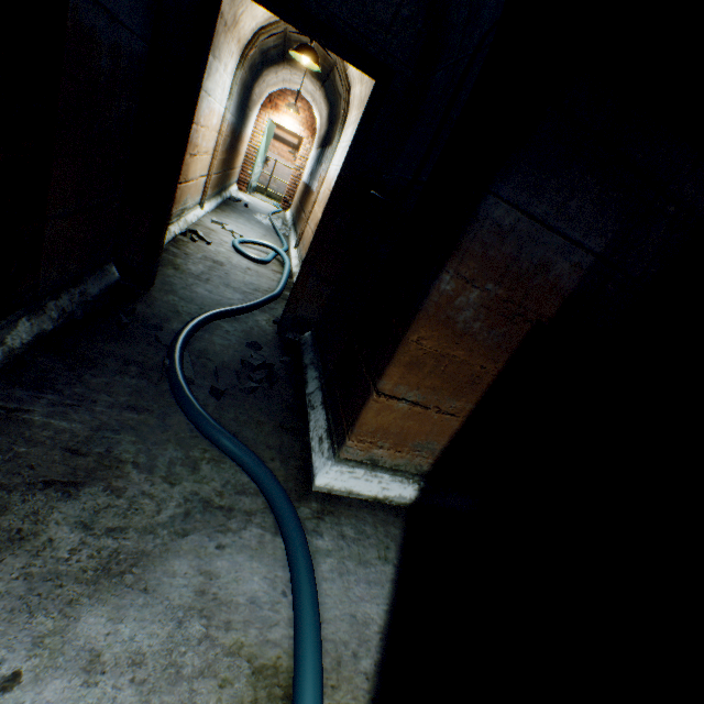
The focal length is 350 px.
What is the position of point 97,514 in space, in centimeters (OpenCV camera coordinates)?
(-93, 59, 129)

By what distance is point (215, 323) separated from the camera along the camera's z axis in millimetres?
2900

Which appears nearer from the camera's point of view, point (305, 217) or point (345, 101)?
point (345, 101)

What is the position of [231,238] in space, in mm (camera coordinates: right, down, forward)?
(-1875, -1773, 5480)

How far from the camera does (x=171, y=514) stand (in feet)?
4.61

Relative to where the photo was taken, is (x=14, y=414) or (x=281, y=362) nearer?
(x=14, y=414)

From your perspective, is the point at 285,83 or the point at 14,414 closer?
the point at 14,414

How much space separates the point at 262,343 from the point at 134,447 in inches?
58.2

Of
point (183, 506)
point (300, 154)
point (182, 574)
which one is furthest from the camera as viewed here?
point (300, 154)

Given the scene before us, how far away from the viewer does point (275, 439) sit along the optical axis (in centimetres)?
204

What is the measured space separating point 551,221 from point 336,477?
5.16 feet

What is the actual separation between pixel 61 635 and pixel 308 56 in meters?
5.75

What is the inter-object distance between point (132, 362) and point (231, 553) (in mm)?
1295

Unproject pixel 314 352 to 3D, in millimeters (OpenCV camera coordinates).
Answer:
(-318, 5, 2947)

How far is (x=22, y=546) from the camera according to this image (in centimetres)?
112

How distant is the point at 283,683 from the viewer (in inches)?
43.6

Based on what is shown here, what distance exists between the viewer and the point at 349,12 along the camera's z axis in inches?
90.0

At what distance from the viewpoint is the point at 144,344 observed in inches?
88.9

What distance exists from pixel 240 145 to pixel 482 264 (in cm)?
891

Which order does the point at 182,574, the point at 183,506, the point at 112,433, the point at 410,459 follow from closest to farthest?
the point at 182,574 → the point at 183,506 → the point at 112,433 → the point at 410,459

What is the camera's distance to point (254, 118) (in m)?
9.52

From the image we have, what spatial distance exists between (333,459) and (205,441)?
672mm

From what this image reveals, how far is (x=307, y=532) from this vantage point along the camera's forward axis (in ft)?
5.26
